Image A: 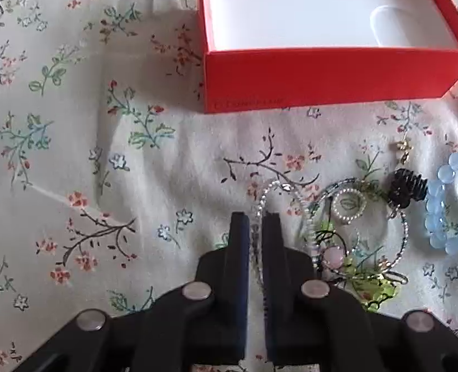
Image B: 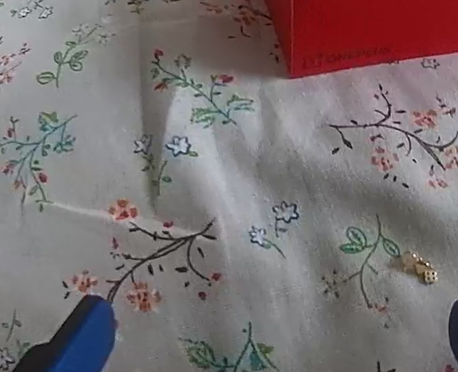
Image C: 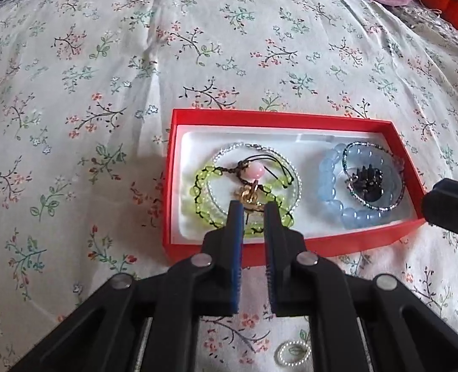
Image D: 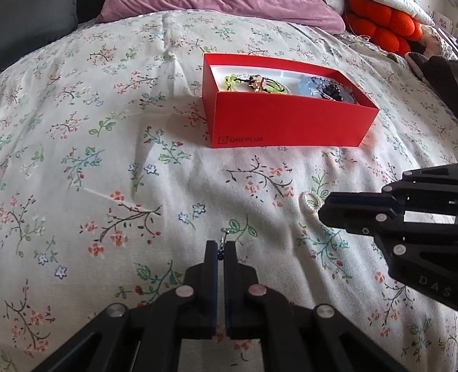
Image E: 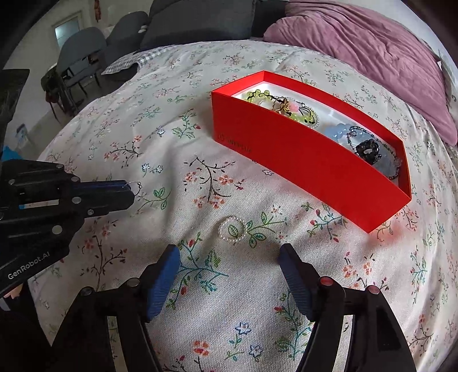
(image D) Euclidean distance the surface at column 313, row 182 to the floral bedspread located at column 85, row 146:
21 centimetres
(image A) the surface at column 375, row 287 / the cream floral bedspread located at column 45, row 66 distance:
25 centimetres
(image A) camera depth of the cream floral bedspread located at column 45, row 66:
20 centimetres
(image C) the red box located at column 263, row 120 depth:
18 centimetres
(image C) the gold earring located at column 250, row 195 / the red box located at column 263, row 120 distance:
5 centimetres
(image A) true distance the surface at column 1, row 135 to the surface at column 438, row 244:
29 centimetres
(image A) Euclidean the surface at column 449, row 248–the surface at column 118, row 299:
20 centimetres
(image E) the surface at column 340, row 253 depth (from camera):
11 centimetres
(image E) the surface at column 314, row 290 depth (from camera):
7 centimetres
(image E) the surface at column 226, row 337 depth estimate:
9 centimetres
